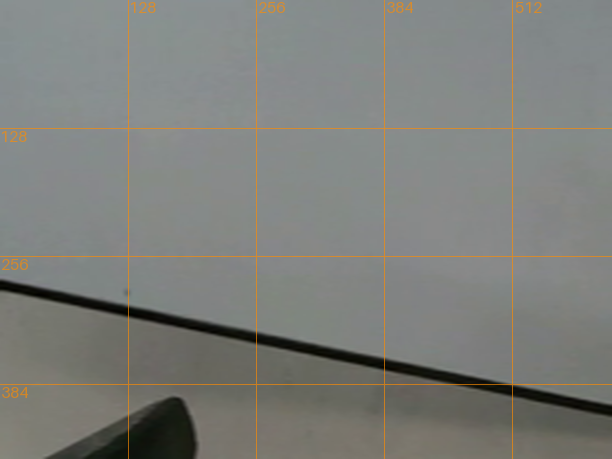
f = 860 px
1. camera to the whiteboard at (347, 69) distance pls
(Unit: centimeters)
35.1
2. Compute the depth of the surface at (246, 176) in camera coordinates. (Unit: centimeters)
37.3
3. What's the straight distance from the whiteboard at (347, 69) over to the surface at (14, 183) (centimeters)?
15.8
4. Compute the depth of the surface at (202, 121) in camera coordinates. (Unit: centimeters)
37.3
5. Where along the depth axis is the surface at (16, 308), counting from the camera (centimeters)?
65.0
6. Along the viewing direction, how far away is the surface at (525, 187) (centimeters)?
34.2
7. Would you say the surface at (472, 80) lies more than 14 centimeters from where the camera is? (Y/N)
Y
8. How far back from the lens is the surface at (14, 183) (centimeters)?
40.4
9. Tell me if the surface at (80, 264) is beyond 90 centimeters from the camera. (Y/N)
N
